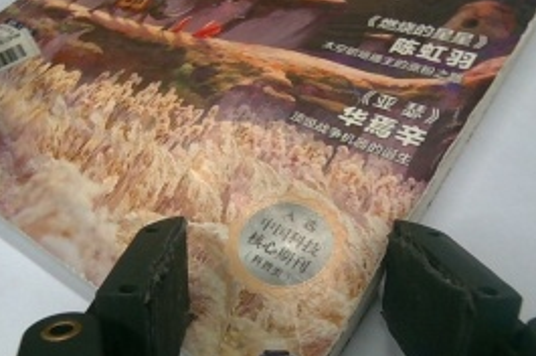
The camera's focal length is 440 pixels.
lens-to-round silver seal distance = 0.101 m
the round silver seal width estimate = 0.021 m
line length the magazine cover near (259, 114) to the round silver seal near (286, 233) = 0.040 m
